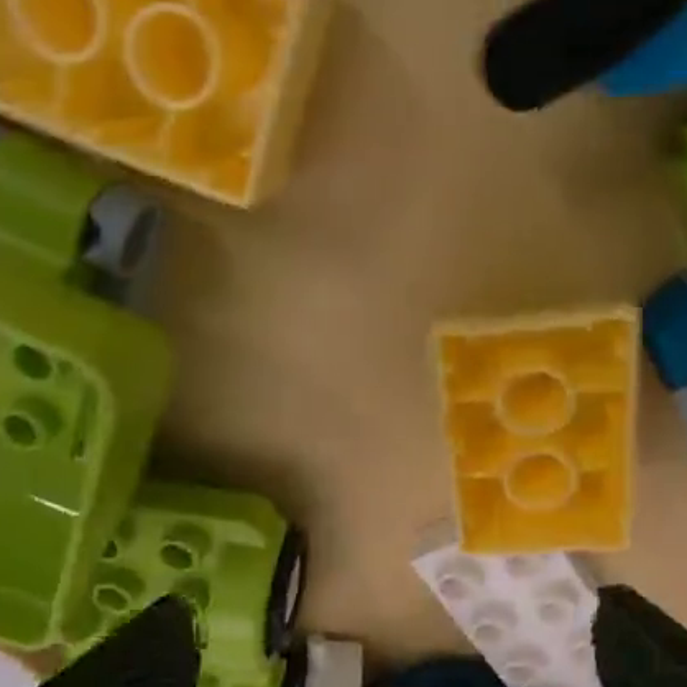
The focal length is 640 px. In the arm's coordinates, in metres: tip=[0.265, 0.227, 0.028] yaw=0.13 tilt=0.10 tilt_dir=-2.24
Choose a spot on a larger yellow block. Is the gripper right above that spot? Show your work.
Larger yellow block: pixel (257, 130)
Going straight down, the gripper lands at: (413, 421)
Error right in the image ≈ -0.023 m
Error up in the image ≈ 0.063 m
Image right, in the arm's axes = (cos(yaw), sin(yaw)) = (cos(0.13), sin(0.13)) = (0.992, 0.130)
Image up, in the arm's axes = (-sin(yaw), cos(yaw)) = (-0.130, 0.992)
Move = error right × image right + error up × image up = -0.023 × (0.992, 0.130) + 0.063 × (-0.130, 0.992) = (-0.031, 0.060) m
Goal = tip + move = (0.265, 0.227) + (-0.031, 0.060) = (0.234, 0.287) m
Distance to move = √((-0.031)² + 0.060²) = 0.068 m
Lined up (within 0.02 m)? 0.068 ≥ 0.02, so no
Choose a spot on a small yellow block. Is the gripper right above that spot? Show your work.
Small yellow block: pixel (536, 433)
Going straight down, the gripper lands at: (413, 421)
Error right in the image ≈ 0.024 m
Error up in the image ≈ 0.012 m
Image right, in the arm's axes = (cos(yaw), sin(yaw)) = (cos(0.13), sin(0.13)) = (0.992, 0.130)
Image up, in the arm's axes = (-sin(yaw), cos(yaw)) = (-0.130, 0.992)
Move = error right × image right + error up × image up = 0.024 × (0.992, 0.130) + 0.012 × (-0.130, 0.992) = (0.022, 0.015) m
Goal = tip + move = (0.265, 0.227) + (0.022, 0.015) = (0.287, 0.242) m
Distance to move = √(0.022² + 0.015²) = 0.027 m
Lined up (within 0.02 m)? 0.027 ≥ 0.02, so no
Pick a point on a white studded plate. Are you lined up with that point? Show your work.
White studded plate: pixel (520, 635)
Going straight down, the gripper lands at: (413, 421)
Error right in the image ≈ 0.027 m
Error up in the image ≈ -0.053 m
Image right, in the arm's axes = (cos(yaw), sin(yaw)) = (cos(0.13), sin(0.13)) = (0.992, 0.130)
Image up, in the arm's axes = (-sin(yaw), cos(yaw)) = (-0.130, 0.992)
Move = error right × image right + error up × image up = 0.027 × (0.992, 0.130) + (-0.053) × (-0.130, 0.992) = (0.034, -0.049) m
Goal = tip + move = (0.265, 0.227) + (0.034, -0.049) = (0.299, 0.178) m
Distance to move = √(0.034² + (-0.049)²) = 0.060 m
Lined up (within 0.02 m)? 0.060 ≥ 0.02, so no
